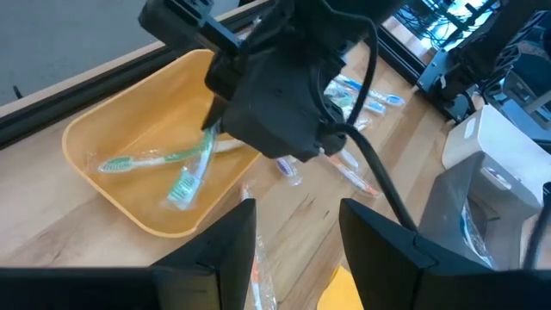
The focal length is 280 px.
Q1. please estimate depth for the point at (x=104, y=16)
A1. ~57.7in

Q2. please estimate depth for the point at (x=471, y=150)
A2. ~18.9in

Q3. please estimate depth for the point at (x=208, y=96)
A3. ~15.3in

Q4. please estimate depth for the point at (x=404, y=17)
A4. ~92.1in

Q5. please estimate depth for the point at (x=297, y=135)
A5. ~6.7in

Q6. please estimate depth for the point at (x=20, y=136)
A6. ~11.4in

